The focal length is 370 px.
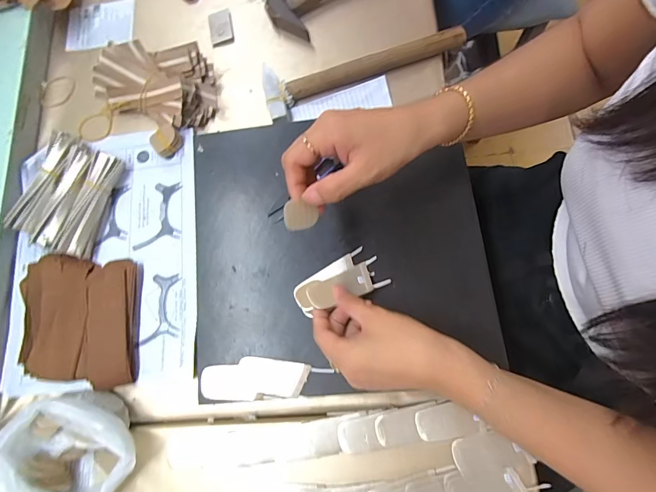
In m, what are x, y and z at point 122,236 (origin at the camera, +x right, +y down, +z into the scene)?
(-0.243, -0.011, 0.439)

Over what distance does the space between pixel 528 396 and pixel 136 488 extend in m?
0.377

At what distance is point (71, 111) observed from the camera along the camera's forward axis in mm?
496

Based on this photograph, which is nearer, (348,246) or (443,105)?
(443,105)

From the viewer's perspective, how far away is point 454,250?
1.310ft

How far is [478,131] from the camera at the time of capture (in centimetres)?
34.2

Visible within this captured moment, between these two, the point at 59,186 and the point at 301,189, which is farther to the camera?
the point at 59,186

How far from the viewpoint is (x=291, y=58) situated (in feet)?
1.552

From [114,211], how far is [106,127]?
126 millimetres

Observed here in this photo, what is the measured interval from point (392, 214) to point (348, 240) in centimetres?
5.5

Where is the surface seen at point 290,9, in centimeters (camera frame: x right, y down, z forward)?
(-4.8, -29.9, 47.2)

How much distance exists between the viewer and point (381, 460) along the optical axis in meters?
0.354

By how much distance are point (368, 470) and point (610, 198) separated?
305 millimetres

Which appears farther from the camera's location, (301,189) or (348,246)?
(348,246)

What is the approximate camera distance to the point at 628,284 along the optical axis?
227mm

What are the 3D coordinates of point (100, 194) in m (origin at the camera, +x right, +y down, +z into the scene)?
(-0.266, -0.060, 0.434)

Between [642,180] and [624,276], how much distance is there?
59 millimetres

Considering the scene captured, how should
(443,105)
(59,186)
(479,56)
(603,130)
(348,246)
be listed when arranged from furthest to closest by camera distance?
(479,56) → (59,186) → (348,246) → (443,105) → (603,130)

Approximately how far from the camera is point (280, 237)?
403 mm

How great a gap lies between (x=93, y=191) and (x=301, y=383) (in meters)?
0.322

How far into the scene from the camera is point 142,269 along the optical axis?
0.428m

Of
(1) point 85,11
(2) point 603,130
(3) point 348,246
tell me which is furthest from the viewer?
(1) point 85,11

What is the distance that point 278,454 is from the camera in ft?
1.199
